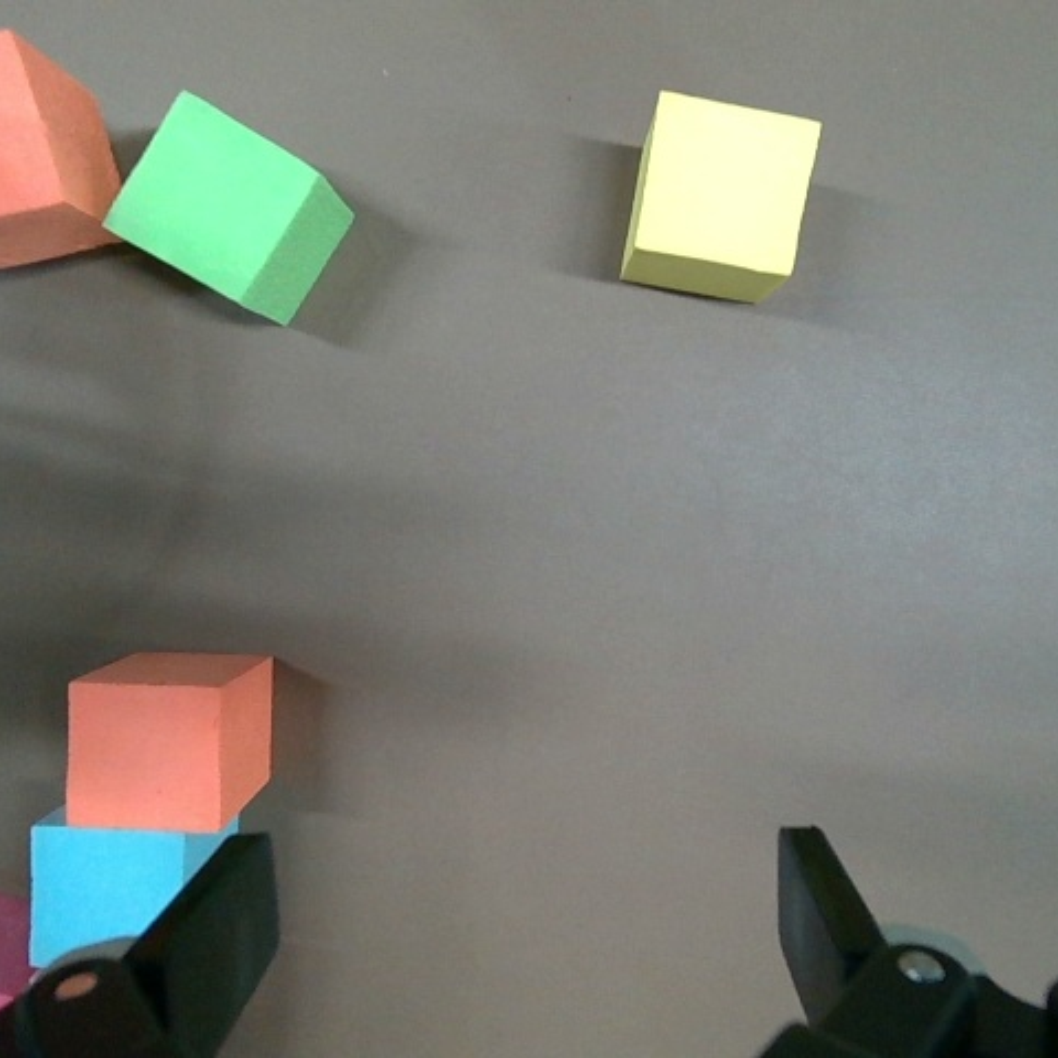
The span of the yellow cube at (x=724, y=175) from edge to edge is 6 centimetres.
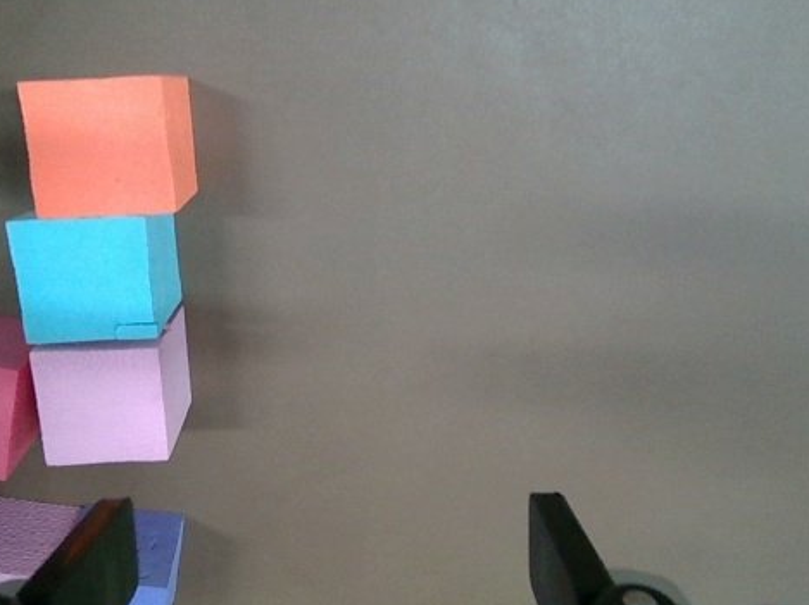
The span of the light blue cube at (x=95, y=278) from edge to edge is 8 centimetres.
